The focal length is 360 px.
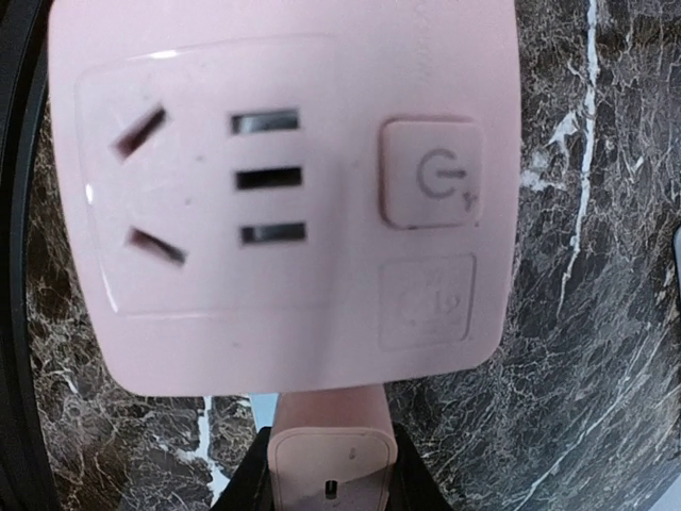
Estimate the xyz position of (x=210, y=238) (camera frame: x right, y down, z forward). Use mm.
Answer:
(-14, -2, 40)

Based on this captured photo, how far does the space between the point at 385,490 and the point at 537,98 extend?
0.475ft

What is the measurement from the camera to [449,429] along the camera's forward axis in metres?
0.168

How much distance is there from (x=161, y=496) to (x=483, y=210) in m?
0.231

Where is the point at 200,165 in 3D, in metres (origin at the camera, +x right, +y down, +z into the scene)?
(-0.014, -0.010, 0.038)

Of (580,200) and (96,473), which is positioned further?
(96,473)

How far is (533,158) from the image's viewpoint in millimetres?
128

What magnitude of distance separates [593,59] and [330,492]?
7.40 inches

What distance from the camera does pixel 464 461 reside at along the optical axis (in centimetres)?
17.9

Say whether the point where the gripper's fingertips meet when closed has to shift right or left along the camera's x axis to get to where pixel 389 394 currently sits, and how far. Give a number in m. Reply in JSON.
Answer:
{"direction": "right", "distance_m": 0.026}

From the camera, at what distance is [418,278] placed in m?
0.044

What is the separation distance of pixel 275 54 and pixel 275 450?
0.071 m

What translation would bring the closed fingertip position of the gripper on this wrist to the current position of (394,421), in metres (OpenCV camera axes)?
(0.030, 0.027, 0.068)

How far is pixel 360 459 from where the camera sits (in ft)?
0.226

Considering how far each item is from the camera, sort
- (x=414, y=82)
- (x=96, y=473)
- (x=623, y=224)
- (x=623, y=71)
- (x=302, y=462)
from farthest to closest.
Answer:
(x=96, y=473)
(x=623, y=224)
(x=623, y=71)
(x=302, y=462)
(x=414, y=82)

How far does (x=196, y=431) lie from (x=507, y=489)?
206 millimetres

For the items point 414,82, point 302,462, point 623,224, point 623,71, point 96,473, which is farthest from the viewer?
point 96,473

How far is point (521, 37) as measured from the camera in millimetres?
112

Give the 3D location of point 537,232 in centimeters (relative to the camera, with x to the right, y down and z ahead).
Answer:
(8.8, -1.0, 13.8)

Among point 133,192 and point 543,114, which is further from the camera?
point 543,114

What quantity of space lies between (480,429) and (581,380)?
6.9 centimetres

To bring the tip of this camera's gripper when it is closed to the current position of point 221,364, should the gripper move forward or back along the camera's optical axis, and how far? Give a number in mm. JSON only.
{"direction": "back", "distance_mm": 48}

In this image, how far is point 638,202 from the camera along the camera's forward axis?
0.139 metres

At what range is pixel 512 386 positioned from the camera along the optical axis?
0.538ft

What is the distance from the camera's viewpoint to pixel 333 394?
0.076 meters

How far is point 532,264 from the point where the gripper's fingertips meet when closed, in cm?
11.1

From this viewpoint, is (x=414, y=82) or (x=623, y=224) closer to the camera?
(x=414, y=82)
